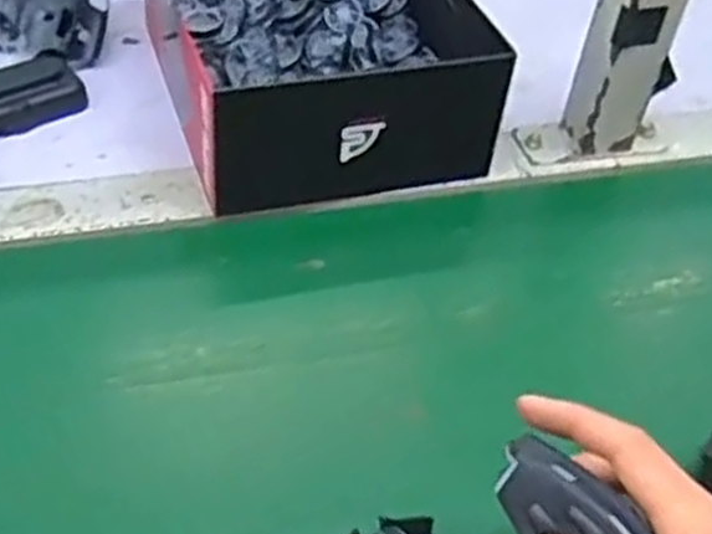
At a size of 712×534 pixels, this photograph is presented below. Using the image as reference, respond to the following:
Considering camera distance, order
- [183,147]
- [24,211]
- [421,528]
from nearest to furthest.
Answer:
[421,528]
[24,211]
[183,147]

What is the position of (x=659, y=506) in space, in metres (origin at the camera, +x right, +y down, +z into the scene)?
(0.108, 0.086, 0.338)

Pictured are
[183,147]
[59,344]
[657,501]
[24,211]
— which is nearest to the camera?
[657,501]

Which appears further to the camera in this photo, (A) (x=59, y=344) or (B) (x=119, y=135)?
(B) (x=119, y=135)

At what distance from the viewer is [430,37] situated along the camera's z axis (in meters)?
0.651

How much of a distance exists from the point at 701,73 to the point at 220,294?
1.368ft

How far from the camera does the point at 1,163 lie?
59.3 cm

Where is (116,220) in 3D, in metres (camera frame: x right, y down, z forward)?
(-0.147, -0.028, 0.566)

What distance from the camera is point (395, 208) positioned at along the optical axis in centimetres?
61.6

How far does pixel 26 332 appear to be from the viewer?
1.607 ft

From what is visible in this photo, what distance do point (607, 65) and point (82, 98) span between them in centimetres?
34.7

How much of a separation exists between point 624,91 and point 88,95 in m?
0.359

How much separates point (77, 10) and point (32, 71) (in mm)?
64

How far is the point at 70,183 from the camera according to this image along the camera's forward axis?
1.927 ft

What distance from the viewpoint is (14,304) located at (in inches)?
19.64

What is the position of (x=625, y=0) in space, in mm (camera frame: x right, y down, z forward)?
(157, -155, 579)

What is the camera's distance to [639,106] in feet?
2.049

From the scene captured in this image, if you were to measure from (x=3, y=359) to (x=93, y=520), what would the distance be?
0.344 feet

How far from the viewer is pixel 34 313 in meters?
0.499

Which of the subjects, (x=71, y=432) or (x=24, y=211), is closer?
(x=71, y=432)

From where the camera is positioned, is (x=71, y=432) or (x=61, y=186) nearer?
(x=71, y=432)

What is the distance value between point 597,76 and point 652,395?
0.996 ft

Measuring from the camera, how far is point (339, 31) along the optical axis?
0.664 meters
